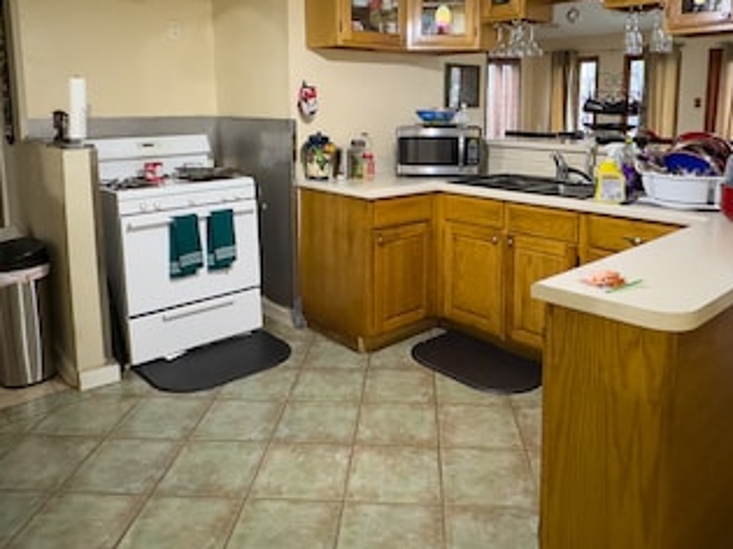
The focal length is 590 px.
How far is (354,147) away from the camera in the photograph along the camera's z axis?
10.4 ft

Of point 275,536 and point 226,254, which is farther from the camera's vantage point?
point 226,254

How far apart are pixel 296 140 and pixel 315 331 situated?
1.07 meters

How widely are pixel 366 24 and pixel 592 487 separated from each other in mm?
2491

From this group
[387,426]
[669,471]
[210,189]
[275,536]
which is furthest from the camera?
[210,189]

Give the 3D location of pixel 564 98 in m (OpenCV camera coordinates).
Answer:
(2.73, -2.45, 7.70)

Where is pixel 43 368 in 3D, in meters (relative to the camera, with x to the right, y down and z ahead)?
(-1.47, 0.40, 2.83)

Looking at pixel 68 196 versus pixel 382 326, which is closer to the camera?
pixel 68 196

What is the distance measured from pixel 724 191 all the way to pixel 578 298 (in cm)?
116

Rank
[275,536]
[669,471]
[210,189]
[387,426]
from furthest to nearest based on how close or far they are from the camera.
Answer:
[210,189]
[387,426]
[275,536]
[669,471]

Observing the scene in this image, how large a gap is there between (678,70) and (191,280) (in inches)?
249

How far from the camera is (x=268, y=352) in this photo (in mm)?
3122

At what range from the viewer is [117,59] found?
3217mm

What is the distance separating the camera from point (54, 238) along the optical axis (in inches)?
109

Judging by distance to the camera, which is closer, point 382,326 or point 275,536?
point 275,536

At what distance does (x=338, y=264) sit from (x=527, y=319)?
3.20ft

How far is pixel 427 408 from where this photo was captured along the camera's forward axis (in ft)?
8.45

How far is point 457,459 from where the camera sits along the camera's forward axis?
225 centimetres

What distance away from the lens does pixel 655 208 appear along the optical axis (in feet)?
7.65

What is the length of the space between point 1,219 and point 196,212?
2009mm

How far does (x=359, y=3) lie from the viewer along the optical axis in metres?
2.95

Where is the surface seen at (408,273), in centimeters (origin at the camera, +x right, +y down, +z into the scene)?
(22, -3, 309)

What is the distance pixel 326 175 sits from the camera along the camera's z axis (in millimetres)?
3215
